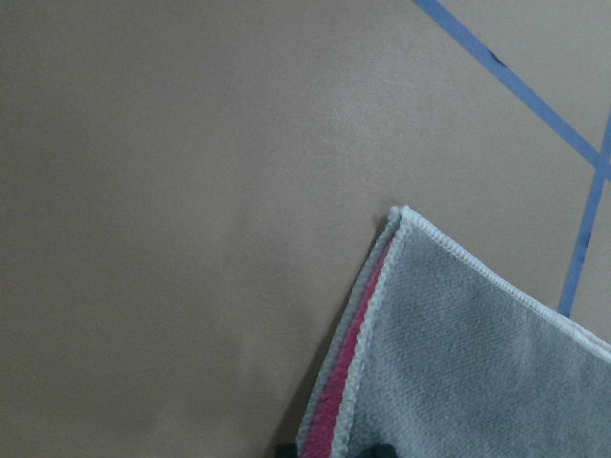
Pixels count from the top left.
Estimate the camera's range to pixel (27, 256). I need it in centimetres.
=> 13.1 centimeters
Quick one: pixel (1, 173) or pixel (220, 361), which is farther out from the camera?
=> Pixel (220, 361)
Is distance camera to pixel (98, 109) smaller than 6 centimeters?
=> No
How far back from the lens is pixel (50, 173)? I need it in centimetres.
=> 13.5 centimeters
Roughly how far is pixel (27, 256) from pixel (1, 173) in the actual scene? I need it in centimetres.
=> 2.5 centimeters
What depth would a depth sensor at the camera report for pixel (321, 176)? I need it in centimetres.
=> 17.7 centimeters
how far away is pixel (274, 411) from the camera in this shot
I need it in centimetres.
=> 16.2 centimeters
